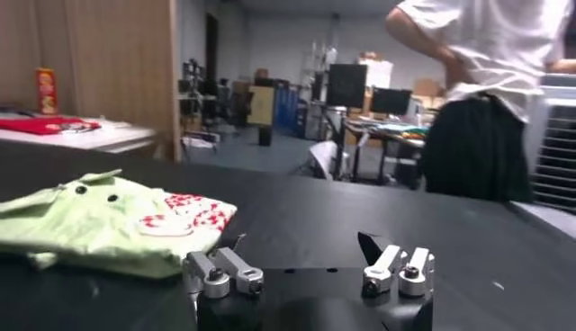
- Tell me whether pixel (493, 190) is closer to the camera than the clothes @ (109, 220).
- no
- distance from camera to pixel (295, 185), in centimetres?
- Pixel (295, 185) is at a depth of 65.2cm.
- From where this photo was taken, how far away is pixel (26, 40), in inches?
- Looking through the camera, pixel (26, 40) is about 66.2in away.
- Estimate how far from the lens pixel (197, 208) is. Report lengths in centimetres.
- The distance from the camera to pixel (197, 208) is 42.8cm.
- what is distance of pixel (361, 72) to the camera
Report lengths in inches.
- The z-distance from the camera to pixel (361, 72) is 85.6in.
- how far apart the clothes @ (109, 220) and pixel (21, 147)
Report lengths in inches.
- Taking depth into account, the clothes @ (109, 220) and pixel (21, 147) are 26.2in apart.
